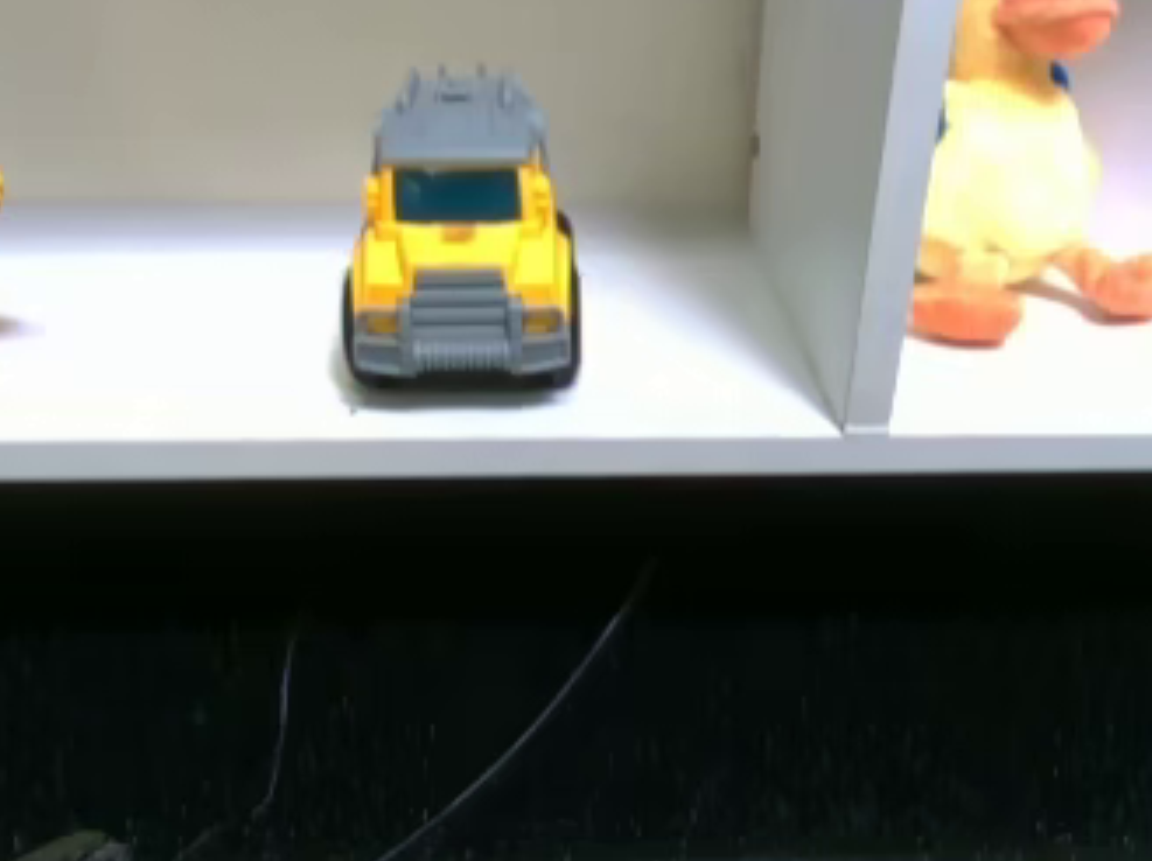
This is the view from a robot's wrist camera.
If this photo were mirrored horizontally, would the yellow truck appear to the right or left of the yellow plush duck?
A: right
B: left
A

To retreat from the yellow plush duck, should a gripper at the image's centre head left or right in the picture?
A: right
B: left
B

